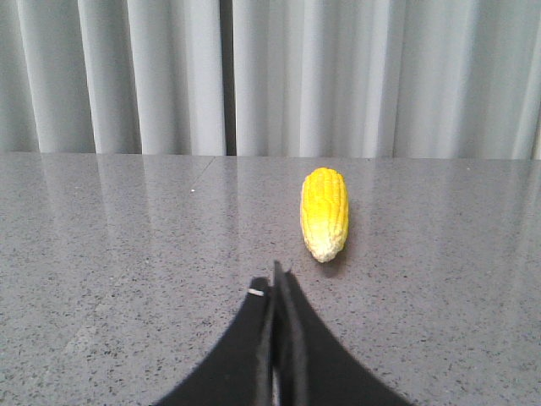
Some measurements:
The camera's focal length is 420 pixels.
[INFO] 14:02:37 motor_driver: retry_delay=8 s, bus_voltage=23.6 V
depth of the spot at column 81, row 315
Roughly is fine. 30 cm
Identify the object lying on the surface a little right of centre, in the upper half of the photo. It looks like an ear of corn.
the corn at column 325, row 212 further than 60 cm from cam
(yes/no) No
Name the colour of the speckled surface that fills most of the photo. Grey
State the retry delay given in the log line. 8 s
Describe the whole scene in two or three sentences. A yellow object that looks like a corn cob lies on a speckled grey surface. Behind it is a pale, vertically pleated backdrop like a curtain. The dark tips of a gripper reach in from the bottom of the photo.
